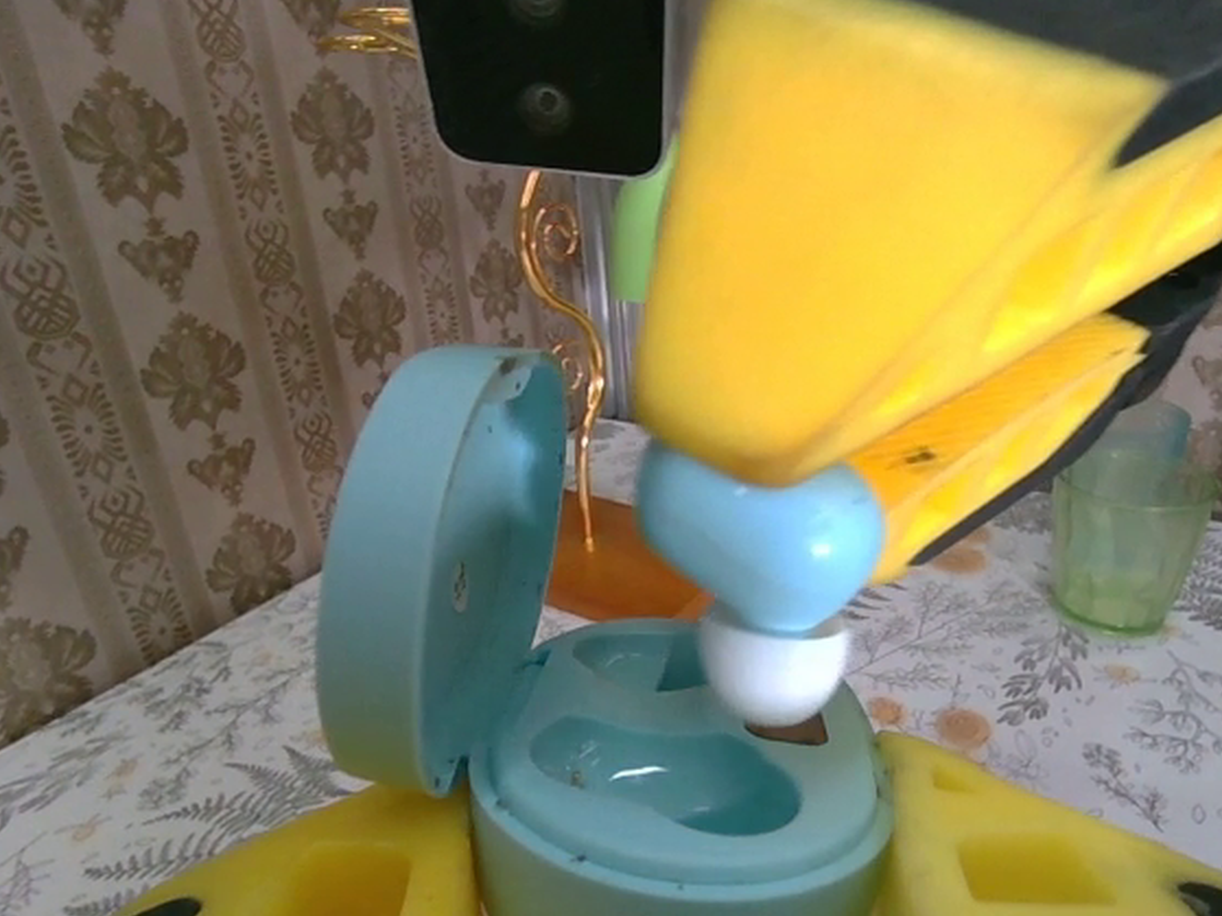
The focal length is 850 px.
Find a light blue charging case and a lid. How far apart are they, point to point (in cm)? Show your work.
Light blue charging case: at (674, 855), depth ≈ 6.2 cm
Lid: at (440, 547), depth ≈ 6.3 cm
Gap in the image plane ≈ 2.8 cm
Depth gap = 6.3 - 6.2 = 0.1 cm
Total distance = √(gap in the image plane² + depth gap²) = √(2.8² + 0.1²) = 2.8 cm
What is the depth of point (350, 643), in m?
0.060
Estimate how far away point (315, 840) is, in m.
0.068
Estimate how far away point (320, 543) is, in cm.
63.3
